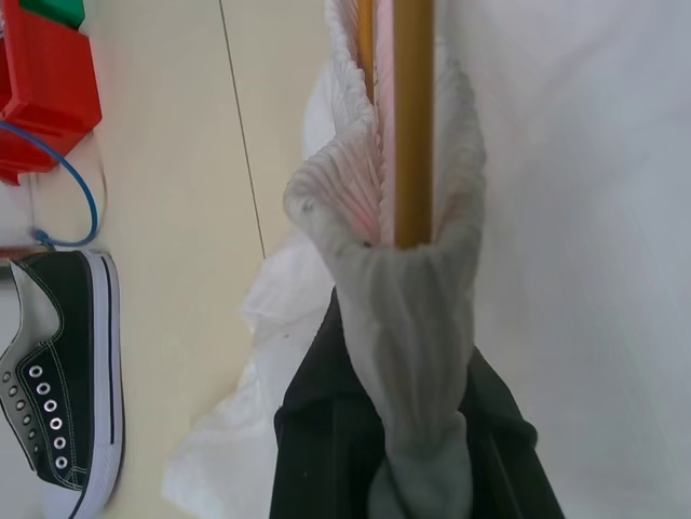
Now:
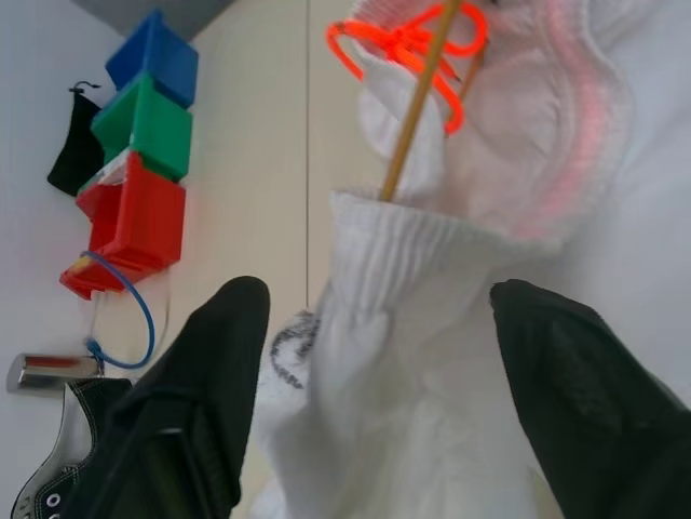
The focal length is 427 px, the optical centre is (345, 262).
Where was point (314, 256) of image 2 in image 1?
[240, 66]
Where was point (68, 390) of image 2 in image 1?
[14, 267]
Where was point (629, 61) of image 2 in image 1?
out of view
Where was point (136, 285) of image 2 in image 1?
[65, 160]
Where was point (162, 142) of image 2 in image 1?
out of view
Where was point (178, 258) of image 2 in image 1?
[100, 119]
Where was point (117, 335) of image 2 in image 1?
[60, 217]
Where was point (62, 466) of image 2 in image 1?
[35, 342]
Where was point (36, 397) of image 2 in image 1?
out of view
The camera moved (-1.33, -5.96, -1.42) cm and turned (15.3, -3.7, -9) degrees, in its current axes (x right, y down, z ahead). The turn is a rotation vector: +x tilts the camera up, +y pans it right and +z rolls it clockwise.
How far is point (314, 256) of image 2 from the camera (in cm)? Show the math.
Match in image 1: (240, 66)
Lens distortion: small
Corrected for the turn = (240, 66) rotated by (-15.3, 3.7, 9) degrees = (297, 182)
Parallax in y = 182 − 256 = -74 px
Pixels from centre = 182 − 262 = -80 px
Depth = (focal length × move down − pixels from centre × move ahead) ÷ parallax = (427 × (-5.96) − (-80) × (-1.42)) ÷ (-74) = (-2544.92 − 113.6) ÷ (-74) = -2658.52 ÷ (-74) = 35.9 cm
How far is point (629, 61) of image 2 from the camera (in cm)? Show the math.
Match in image 1: out of view, so can't triangulate
Estimated depth ≈ 21.3 cm
